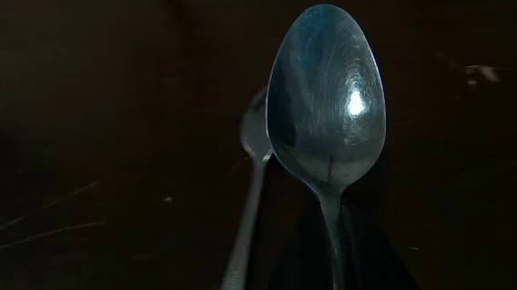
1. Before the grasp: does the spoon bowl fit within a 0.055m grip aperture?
Yes.
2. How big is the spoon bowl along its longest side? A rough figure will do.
Roughly 0.06m.
